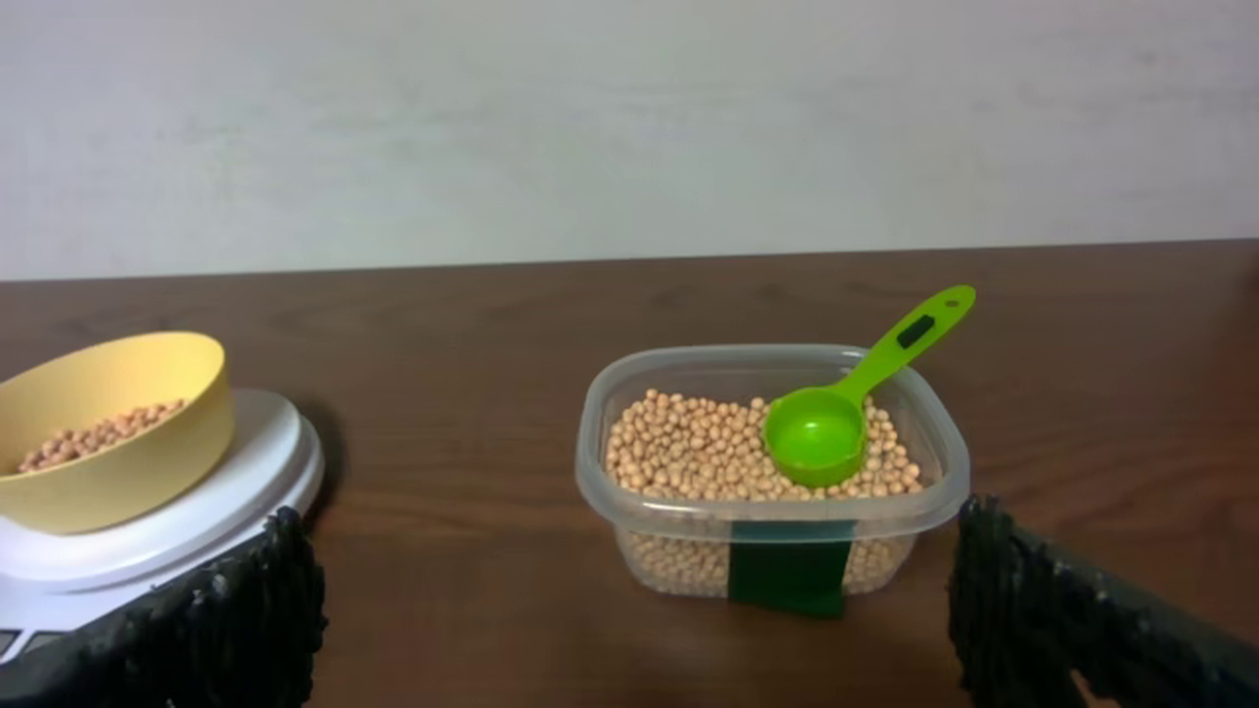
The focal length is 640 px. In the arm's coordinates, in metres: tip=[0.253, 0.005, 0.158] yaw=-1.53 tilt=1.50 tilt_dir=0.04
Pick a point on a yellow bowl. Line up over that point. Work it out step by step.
Yellow bowl: at (146, 370)
Spot straight below the gripper: below the image
Offset right in the image ~ -0.273 m
Offset up in the image ~ 0.233 m
Image right, in the arm's axes = (cos(yaw), sin(yaw)) = (cos(-1.53), sin(-1.53)) = (0.041, -0.999)
Image up, in the arm's axes = (-sin(yaw), cos(yaw)) = (0.999, 0.041)
Move = offset right * image right + offset up * image up = -0.273 * (0.041, -0.999) + 0.233 * (0.999, 0.041) = (0.222, 0.282) m
New position = tip + move = (0.253, 0.005) + (0.222, 0.282) = (0.475, 0.287) m
Distance to move = sqrt(0.222**2 + 0.282**2) = 0.359 m
Lined up before the move (within 0.02 m)? 0.359 >= 0.02, so no
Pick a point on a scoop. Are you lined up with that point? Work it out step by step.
Scoop: at (815, 423)
Spot straight below the gripper: below the image
Offset right in the image ~ 0.079 m
Offset up in the image ~ 0.172 m
Image right, in the arm's axes = (cos(yaw), sin(yaw)) = (cos(-1.53), sin(-1.53)) = (0.041, -0.999)
Image up, in the arm's axes = (-sin(yaw), cos(yaw)) = (0.999, 0.041)
Move = offset right * image right + offset up * image up = 0.079 * (0.041, -0.999) + 0.172 * (0.999, 0.041) = (0.175, -0.072) m
New position = tip + move = (0.253, 0.005) + (0.175, -0.072) = (0.428, -0.067) m
Distance to move = sqrt(0.175**2 + (-0.072)**2) = 0.189 m
Lined up (within 0.02 m)? 0.189 >= 0.02, so no
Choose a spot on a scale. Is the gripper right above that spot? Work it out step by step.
Scale: at (71, 577)
Spot straight below the gripper: below the image
Offset right in the image ~ -0.249 m
Offset up in the image ~ 0.124 m
Image right, in the arm's axes = (cos(yaw), sin(yaw)) = (cos(-1.53), sin(-1.53)) = (0.041, -0.999)
Image up, in the arm's axes = (-sin(yaw), cos(yaw)) = (0.999, 0.041)
Move = offset right * image right + offset up * image up = -0.249 * (0.041, -0.999) + 0.124 * (0.999, 0.041) = (0.114, 0.254) m
New position = tip + move = (0.253, 0.005) + (0.114, 0.254) = (0.367, 0.259) m
Distance to move = sqrt(0.114**2 + 0.254**2) = 0.278 m
Lined up (within 0.02 m)? 0.278 >= 0.02, so no
